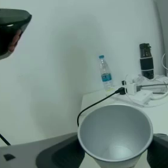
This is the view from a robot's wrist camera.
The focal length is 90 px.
The surface at (119, 139) is how far from the camera in mm?
Answer:
Roughly 90 mm from the viewpoint.
Is it the case that the white paper cup near (116, 139) is closer to the camera than the surface at (107, 85)? Yes or no?
Answer:
Yes
In this picture, how far from the camera is the surface at (116, 47) in mm?
Answer:
It's roughly 549 mm from the lens.
At what distance from the camera does the surface at (53, 36) appear in mm?
Answer:
About 556 mm from the camera.
Could you estimate how far the surface at (86, 15) is from the camera in mm?
Answer:
The depth is 519 mm.
Camera-to-surface at (164, 71) range in mm?
Answer:
I'd say 547 mm.
At what distance from the camera does the surface at (129, 46) appear in mm?
Answer:
About 538 mm from the camera.
